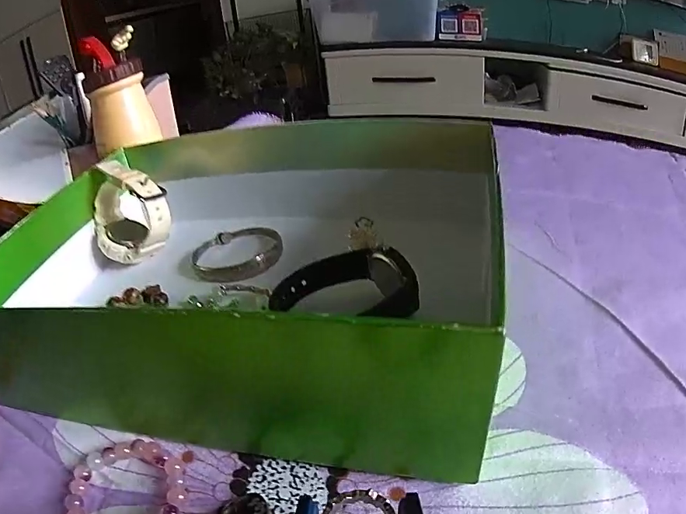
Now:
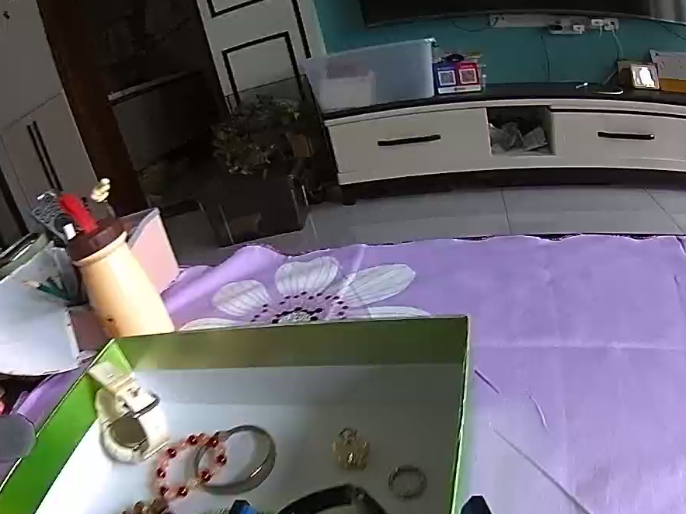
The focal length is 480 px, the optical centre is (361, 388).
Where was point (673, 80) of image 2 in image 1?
[672, 59]
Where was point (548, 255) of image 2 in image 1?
[550, 142]
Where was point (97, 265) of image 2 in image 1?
[112, 96]
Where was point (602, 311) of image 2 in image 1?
[602, 183]
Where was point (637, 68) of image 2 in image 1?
[638, 43]
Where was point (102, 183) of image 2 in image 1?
[127, 30]
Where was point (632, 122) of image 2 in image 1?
[627, 91]
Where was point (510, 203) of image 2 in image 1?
hidden
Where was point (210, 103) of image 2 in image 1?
[206, 33]
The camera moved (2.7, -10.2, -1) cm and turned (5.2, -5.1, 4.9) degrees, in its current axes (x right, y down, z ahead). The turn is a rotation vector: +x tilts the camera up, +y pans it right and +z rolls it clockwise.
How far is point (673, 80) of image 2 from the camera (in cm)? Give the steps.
In image 1: (672, 59)
Lens distortion: too large to triangulate
Estimated depth ≈ 135.9 cm
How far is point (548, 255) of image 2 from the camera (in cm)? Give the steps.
In image 1: (550, 142)
Lens distortion: too large to triangulate
Estimated depth ≈ 44.4 cm
